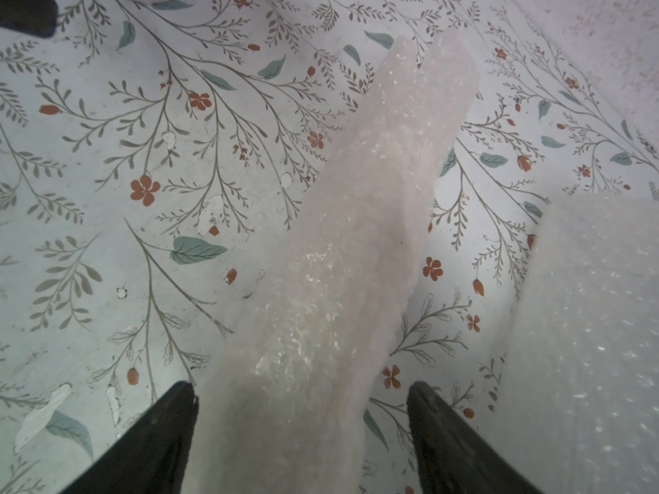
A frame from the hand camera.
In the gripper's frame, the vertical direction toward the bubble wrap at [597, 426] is down.
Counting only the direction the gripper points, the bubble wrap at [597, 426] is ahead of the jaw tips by 1.9 centimetres.
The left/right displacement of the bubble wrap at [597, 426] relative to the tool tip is 13.9 centimetres to the right.
